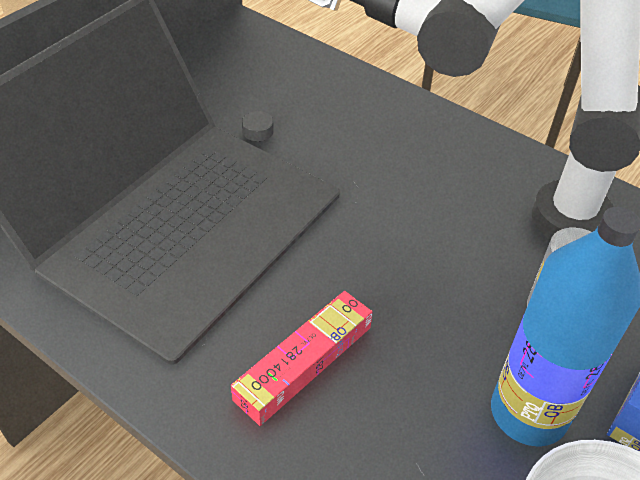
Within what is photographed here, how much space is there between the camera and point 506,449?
2.599 feet

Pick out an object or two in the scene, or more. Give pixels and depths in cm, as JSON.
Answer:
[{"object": "laptop", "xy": [140, 184], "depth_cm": 103.3}, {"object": "bottle", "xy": [569, 331], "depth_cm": 64.5}]

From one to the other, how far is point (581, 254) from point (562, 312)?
0.055m

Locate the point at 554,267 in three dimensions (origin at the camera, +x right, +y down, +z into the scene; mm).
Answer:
(206, 24, 644)

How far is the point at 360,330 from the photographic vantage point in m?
0.872

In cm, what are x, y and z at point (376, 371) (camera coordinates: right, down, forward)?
(6.6, 15.3, 85.3)

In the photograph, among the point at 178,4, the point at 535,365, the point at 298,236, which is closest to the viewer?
the point at 535,365

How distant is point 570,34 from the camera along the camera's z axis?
256.8 centimetres

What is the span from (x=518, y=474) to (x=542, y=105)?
1.730 m

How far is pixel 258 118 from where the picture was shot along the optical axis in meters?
1.123

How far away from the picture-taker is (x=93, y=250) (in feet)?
3.111

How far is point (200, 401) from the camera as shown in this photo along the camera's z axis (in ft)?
2.694

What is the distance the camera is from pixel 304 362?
2.683 ft

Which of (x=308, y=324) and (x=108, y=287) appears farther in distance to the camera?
(x=108, y=287)

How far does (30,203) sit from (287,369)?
15.39 inches

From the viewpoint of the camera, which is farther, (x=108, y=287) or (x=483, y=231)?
(x=483, y=231)

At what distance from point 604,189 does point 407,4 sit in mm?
355

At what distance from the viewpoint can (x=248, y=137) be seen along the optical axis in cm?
111.9
